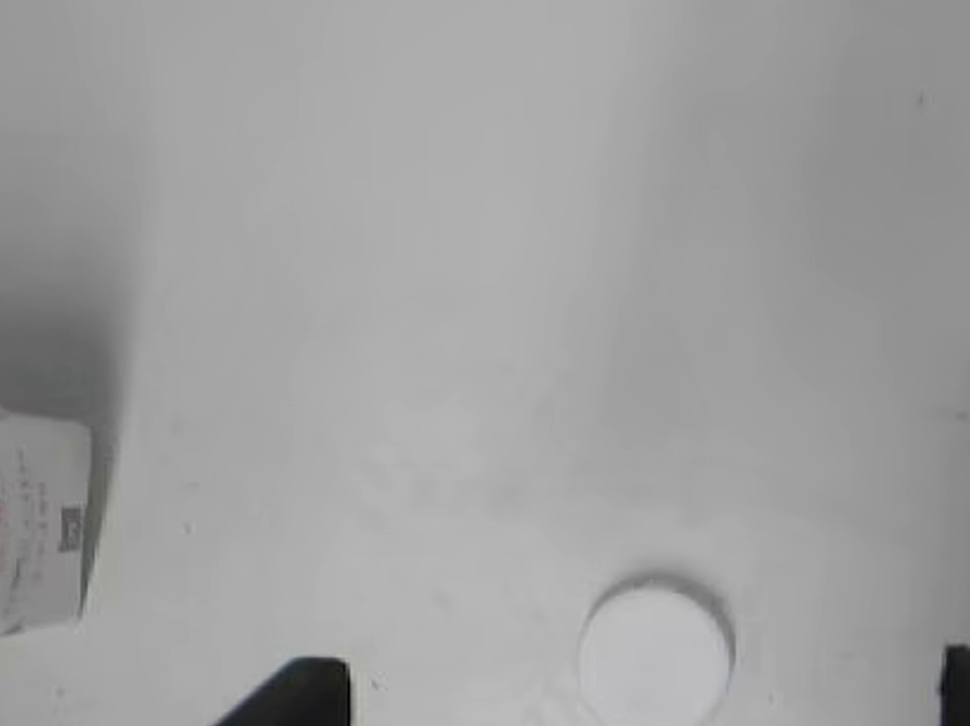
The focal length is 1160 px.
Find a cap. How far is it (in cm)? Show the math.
Position in the image: (642, 708)
Edge pixels: (578, 655), (734, 655)
Apparent size = 734 - 578 = 156 px
Physical size: about 4.0 cm
Distance from the camera = focal length * physical size / apparent size = 1160 * 4.0 / 156 = 29.7 cm
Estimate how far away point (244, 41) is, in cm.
29.5
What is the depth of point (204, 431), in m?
0.30
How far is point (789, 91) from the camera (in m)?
0.29
